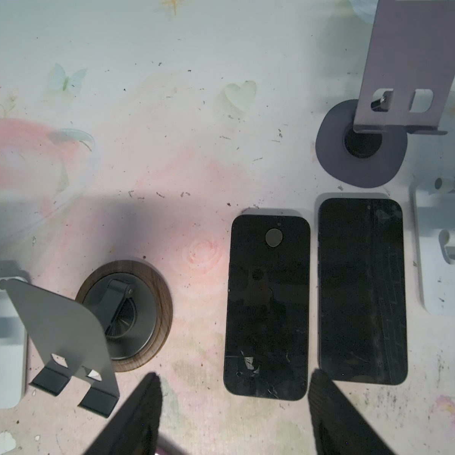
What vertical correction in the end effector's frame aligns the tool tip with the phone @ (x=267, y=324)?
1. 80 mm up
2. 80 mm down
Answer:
2
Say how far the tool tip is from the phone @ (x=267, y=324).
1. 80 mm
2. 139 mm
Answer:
2
